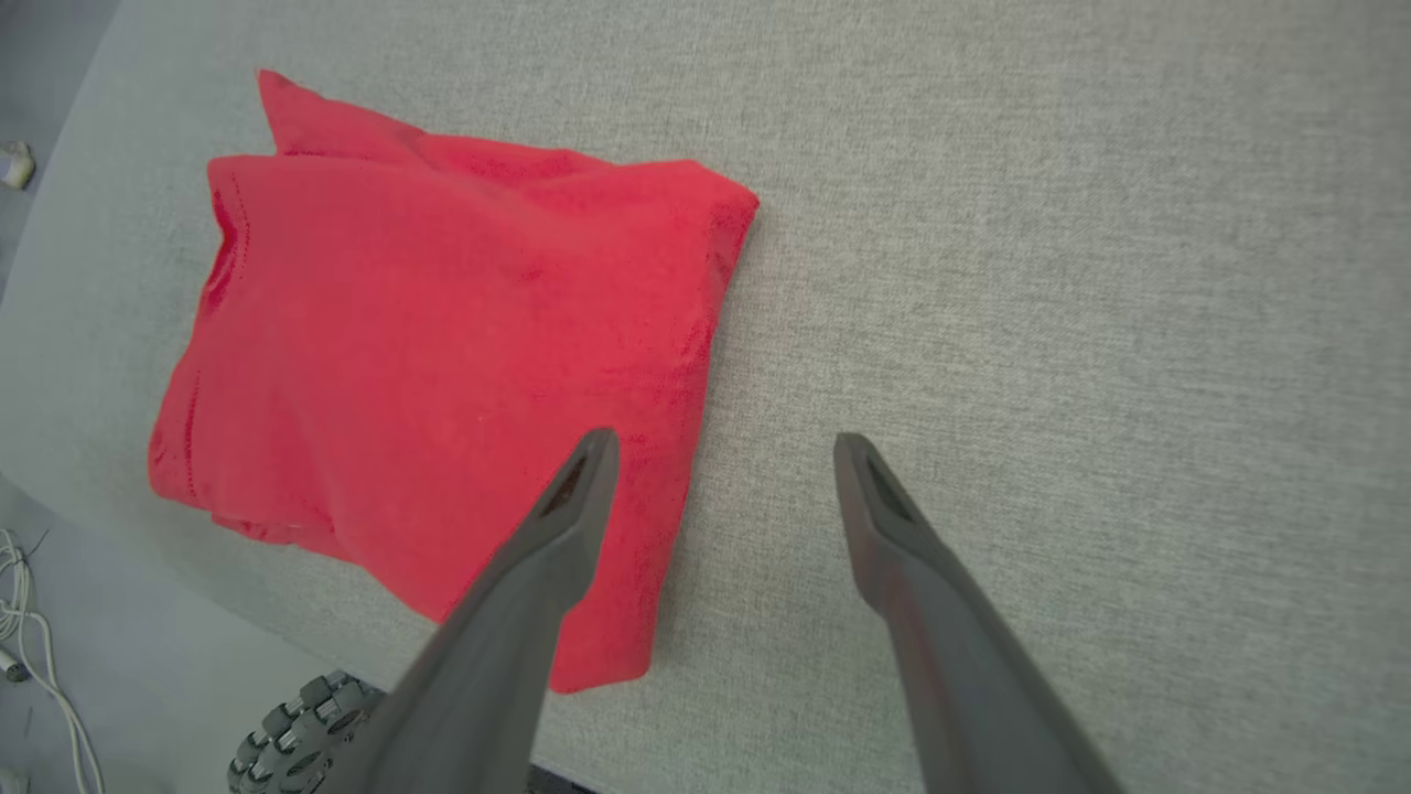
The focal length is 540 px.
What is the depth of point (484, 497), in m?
0.16
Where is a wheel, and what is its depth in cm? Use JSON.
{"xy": [297, 721], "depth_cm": 44.3}
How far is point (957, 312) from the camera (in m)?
0.15
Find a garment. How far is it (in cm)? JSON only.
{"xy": [441, 342], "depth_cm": 17.2}
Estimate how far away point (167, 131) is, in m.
0.32
